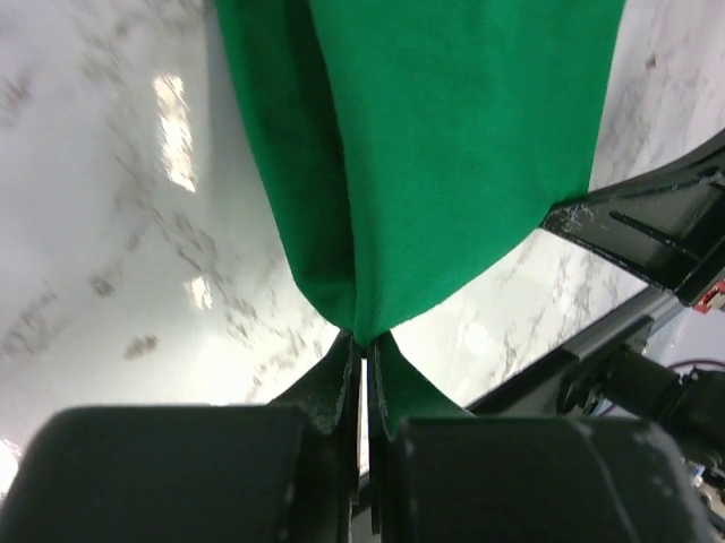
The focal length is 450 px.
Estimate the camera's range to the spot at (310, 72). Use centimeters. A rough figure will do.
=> approx. 14 centimeters
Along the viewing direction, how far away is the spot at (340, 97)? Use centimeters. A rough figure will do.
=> approx. 14 centimeters
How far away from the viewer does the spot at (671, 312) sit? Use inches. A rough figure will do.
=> approx. 24 inches
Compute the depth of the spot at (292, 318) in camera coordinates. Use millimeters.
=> approx. 182 millimeters
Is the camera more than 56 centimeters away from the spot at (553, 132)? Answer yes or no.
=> no
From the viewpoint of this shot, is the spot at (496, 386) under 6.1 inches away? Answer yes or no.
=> no
